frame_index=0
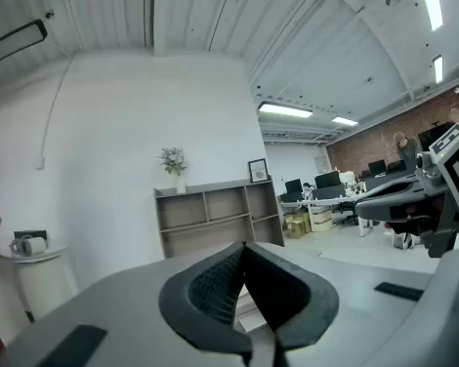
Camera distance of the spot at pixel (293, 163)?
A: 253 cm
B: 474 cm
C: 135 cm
B: 474 cm

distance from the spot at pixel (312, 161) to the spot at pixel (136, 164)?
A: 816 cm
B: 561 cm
B: 561 cm

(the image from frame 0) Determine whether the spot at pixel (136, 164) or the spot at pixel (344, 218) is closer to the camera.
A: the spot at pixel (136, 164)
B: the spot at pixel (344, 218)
A: the spot at pixel (136, 164)

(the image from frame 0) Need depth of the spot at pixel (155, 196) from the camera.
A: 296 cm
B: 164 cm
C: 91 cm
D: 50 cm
C: 91 cm

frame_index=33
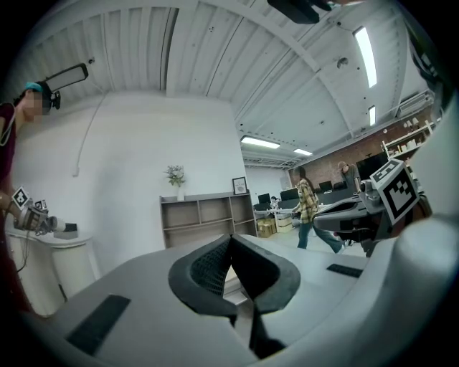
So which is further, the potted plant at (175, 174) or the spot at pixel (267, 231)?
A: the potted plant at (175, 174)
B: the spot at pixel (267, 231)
B: the spot at pixel (267, 231)

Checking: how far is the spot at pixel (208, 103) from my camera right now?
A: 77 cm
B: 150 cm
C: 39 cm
B: 150 cm

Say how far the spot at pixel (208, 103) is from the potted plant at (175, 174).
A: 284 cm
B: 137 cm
B: 137 cm

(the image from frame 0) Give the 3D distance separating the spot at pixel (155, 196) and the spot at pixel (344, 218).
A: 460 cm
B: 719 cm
A: 460 cm

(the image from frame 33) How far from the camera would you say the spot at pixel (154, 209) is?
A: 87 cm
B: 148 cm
A: 87 cm

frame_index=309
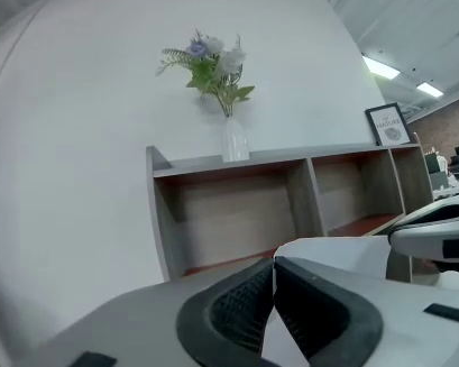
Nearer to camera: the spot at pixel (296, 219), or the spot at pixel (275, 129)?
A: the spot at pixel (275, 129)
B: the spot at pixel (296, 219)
B: the spot at pixel (296, 219)

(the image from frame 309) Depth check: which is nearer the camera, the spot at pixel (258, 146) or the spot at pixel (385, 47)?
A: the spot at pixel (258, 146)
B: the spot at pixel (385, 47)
A: the spot at pixel (258, 146)

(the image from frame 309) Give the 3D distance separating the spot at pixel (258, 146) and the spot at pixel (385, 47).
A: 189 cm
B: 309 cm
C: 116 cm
B: 309 cm

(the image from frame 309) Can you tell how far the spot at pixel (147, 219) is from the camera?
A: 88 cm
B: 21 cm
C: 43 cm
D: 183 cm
C: 43 cm

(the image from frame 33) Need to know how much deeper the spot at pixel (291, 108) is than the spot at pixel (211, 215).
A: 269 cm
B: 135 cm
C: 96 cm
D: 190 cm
C: 96 cm

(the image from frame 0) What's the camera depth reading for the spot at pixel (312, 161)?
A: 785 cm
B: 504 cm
B: 504 cm

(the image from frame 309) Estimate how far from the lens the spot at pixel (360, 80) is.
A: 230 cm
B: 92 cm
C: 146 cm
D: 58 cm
D: 58 cm

